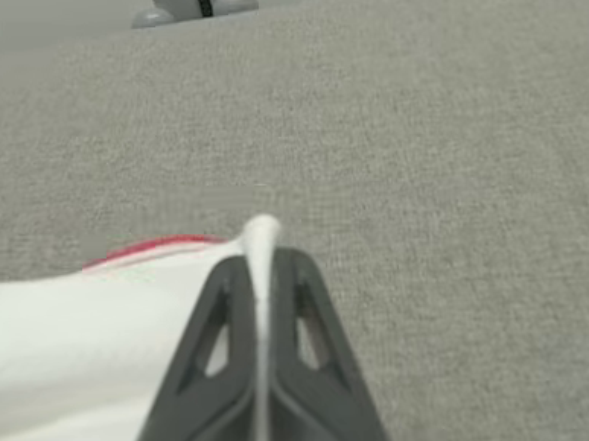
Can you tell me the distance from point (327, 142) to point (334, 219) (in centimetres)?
3.7

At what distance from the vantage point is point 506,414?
17.2 cm

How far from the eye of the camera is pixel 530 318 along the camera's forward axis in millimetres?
189

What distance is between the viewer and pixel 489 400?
0.573 feet

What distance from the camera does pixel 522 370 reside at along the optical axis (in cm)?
17.9

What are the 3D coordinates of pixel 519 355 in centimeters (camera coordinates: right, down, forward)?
(5.2, 3.1, 18.2)

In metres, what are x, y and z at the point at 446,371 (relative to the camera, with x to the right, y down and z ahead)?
(0.035, 0.035, 0.181)

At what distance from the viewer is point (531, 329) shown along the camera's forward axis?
187 millimetres

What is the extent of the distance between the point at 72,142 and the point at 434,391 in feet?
0.521

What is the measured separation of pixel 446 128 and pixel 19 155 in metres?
0.150

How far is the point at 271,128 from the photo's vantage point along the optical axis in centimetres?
25.7

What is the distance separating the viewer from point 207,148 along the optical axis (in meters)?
0.254

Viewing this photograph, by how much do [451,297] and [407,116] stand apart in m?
0.078

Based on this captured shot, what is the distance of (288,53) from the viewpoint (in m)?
0.299

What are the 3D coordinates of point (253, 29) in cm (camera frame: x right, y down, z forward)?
(-1.8, -8.3, 32.4)

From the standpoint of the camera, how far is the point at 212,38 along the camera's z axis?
32.3 centimetres
